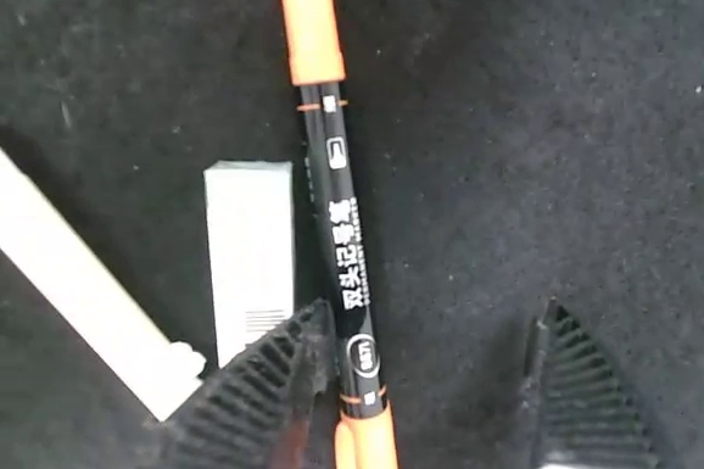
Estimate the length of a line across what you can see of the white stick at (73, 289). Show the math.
Real span ~ 1.4 cm
Edge pixels: (55, 308), (101, 263)
Span in pixels = sqrt((101 - 55)**2 + (308 - 263)**2) = 64 px
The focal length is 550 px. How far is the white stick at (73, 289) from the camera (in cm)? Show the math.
Distance from the camera = focal length * real span / span in pixels = 550 * 1.4 / 64 = 12.0 cm
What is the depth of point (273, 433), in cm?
9.5
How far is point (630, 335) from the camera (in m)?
0.145
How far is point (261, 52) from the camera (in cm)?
11.6
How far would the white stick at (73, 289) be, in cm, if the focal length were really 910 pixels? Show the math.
Distance from the camera = focal length * real span / span in pixels = 910 * 1.4 / 64 = 19.9 cm
